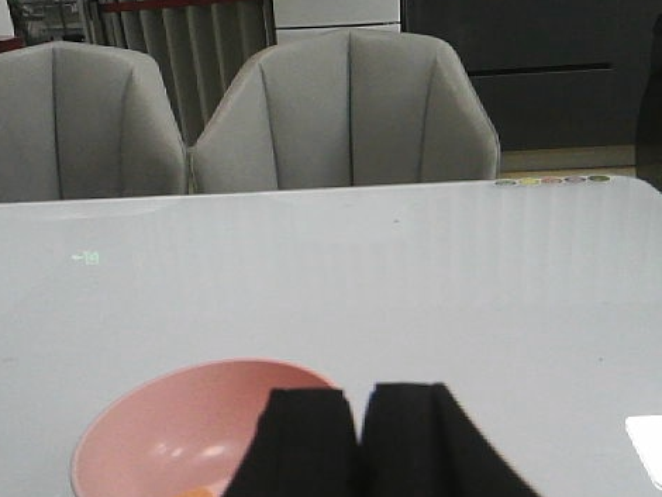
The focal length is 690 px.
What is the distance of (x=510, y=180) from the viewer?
2.787 feet

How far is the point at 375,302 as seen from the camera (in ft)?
1.930

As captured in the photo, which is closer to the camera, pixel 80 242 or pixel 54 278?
pixel 54 278

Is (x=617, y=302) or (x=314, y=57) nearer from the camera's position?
(x=617, y=302)

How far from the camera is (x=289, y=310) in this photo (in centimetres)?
58.7

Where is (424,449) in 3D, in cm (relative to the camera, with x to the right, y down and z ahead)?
(1.3, 2.8, 9.7)

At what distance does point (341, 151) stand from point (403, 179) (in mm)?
116

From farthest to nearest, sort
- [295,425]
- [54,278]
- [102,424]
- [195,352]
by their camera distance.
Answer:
[54,278] → [195,352] → [102,424] → [295,425]

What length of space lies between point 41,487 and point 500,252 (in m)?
0.440

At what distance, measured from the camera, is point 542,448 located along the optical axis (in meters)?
0.401

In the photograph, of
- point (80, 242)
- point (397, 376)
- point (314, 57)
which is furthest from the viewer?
point (314, 57)

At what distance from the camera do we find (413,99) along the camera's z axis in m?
1.090

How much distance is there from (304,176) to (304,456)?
41.81 inches

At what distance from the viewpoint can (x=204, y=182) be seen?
3.517 ft

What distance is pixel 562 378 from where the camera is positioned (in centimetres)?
46.4

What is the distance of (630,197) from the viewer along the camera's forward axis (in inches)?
30.32

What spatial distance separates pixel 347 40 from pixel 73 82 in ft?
1.501

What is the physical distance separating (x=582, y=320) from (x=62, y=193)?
942mm

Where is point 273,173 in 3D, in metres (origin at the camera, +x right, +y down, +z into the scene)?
(-0.093, -0.122, 1.132)

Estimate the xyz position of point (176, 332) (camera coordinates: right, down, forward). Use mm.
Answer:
(-125, 69, 565)

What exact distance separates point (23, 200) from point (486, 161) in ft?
2.510

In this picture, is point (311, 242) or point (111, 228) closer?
point (311, 242)

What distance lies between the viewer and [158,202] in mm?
886
